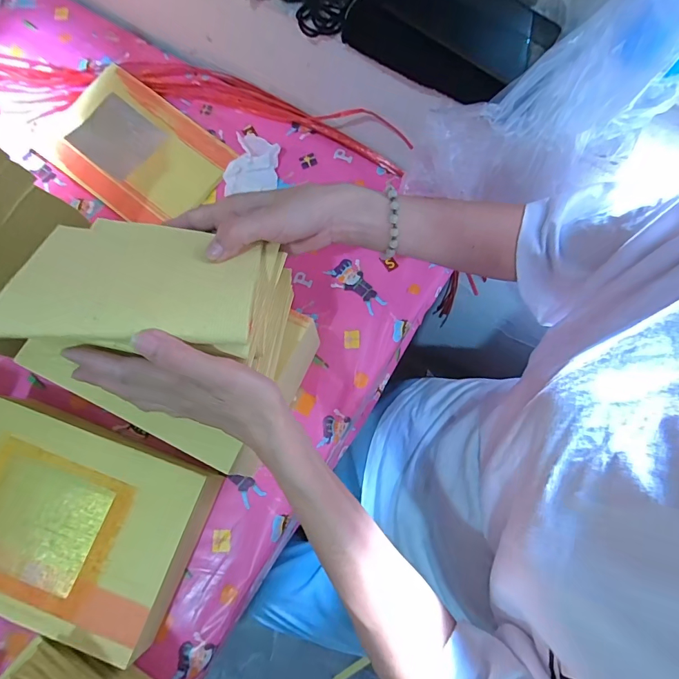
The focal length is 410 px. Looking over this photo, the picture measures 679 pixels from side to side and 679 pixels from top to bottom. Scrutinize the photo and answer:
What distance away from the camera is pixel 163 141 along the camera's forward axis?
1.743ft

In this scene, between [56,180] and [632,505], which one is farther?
[56,180]

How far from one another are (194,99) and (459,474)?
59.3 cm

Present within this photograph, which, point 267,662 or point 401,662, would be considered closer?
point 401,662

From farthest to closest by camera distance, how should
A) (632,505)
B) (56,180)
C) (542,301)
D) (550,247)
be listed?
1. (56,180)
2. (542,301)
3. (550,247)
4. (632,505)

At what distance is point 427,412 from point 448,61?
0.406m

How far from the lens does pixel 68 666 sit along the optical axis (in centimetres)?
34.7

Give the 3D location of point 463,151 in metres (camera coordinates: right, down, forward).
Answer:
(0.119, -0.181, 0.397)

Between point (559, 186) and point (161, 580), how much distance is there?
1.725ft

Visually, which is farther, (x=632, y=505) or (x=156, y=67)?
(x=156, y=67)

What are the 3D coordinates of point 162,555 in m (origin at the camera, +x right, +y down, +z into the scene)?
(-0.159, 0.194, 0.374)

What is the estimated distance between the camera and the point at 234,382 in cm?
27.1

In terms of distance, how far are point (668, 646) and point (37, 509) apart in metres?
0.459

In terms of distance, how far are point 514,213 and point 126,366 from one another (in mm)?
353

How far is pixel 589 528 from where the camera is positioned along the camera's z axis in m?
0.213

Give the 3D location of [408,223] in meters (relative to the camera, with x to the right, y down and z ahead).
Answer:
(0.061, -0.102, 0.363)

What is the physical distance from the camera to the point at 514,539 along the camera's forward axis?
26.9 centimetres

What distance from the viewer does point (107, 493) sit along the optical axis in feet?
1.249

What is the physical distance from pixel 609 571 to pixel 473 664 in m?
0.134

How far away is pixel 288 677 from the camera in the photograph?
1.027m

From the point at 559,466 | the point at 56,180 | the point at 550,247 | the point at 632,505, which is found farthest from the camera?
the point at 56,180

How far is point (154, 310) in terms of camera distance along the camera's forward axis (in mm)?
271

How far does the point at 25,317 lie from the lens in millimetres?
258
